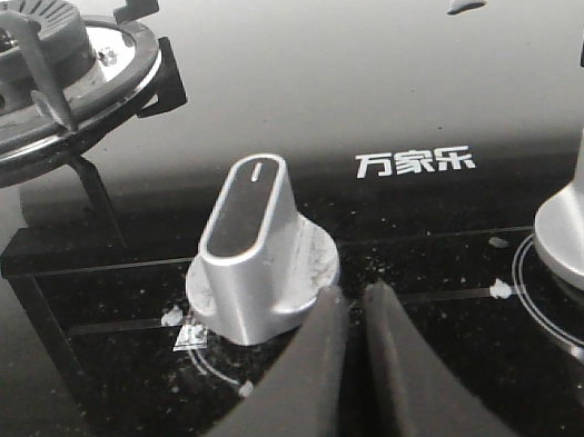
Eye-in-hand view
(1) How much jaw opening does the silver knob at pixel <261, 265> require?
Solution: About 0.038 metres.
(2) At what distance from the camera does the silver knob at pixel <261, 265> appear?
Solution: About 0.139 metres from the camera.
